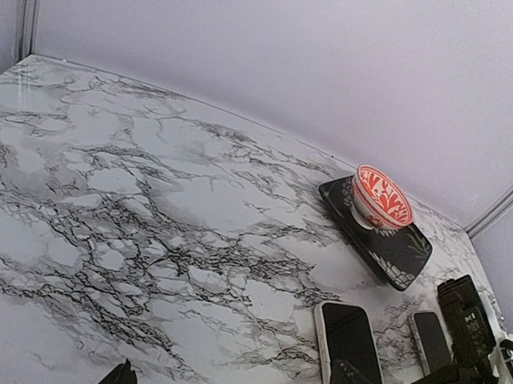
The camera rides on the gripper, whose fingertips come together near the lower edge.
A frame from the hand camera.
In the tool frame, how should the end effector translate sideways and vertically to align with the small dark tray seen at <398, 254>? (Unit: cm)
It's 26.1 cm to the right and 13.6 cm down in the gripper's frame.
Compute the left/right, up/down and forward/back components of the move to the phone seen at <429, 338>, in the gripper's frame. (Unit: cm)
In the end effector's frame, the offset from the fingertips to the phone seen at <429, 338> is 27.0 cm to the right, 19.5 cm down and 17.5 cm forward.
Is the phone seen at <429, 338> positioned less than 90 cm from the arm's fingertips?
Yes.
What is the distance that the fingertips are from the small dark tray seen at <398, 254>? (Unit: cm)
Around 42.4 cm, I'd say.
